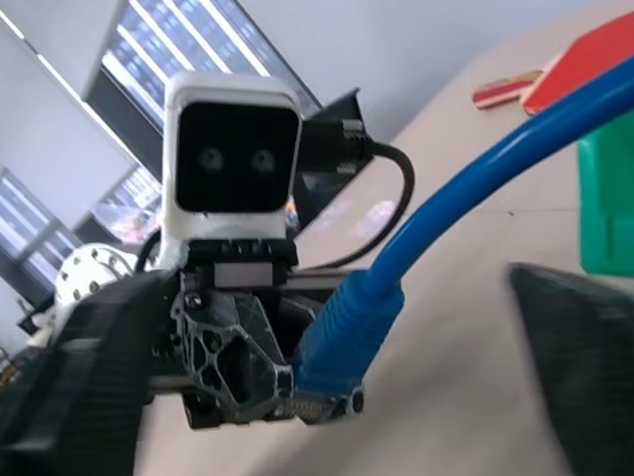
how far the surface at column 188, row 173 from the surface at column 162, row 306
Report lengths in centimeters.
Just about 9 centimeters.
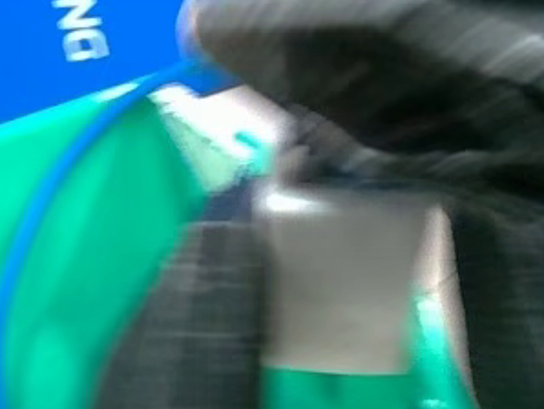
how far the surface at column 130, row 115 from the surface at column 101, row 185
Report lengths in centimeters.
Just about 3 centimeters.
